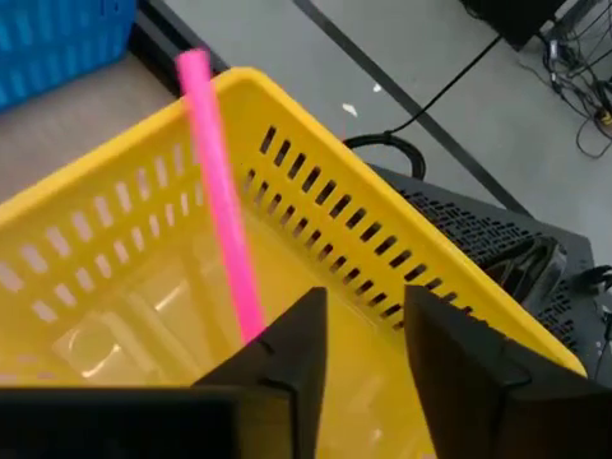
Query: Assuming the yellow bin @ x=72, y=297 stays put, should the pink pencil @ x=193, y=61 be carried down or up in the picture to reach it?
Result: down
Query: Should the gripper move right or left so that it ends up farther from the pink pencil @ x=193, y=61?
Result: right
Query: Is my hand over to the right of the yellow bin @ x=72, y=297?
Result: yep
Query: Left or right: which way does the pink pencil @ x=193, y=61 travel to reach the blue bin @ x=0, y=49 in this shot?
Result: left
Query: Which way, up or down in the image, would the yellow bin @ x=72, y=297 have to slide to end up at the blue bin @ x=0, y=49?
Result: up
